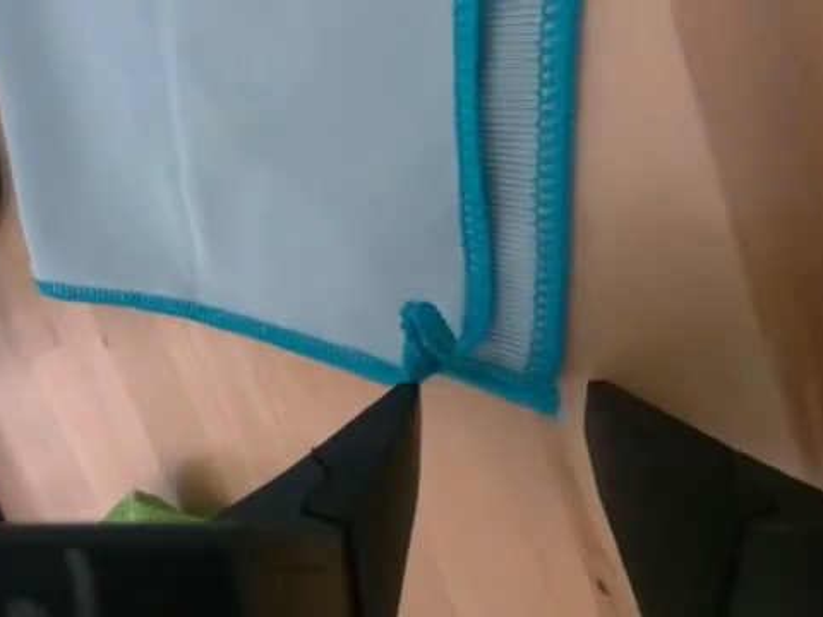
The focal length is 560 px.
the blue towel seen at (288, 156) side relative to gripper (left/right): left
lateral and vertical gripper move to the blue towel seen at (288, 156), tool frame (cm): 5.0 to the left; 4.5 up
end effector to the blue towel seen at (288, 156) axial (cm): 3.9
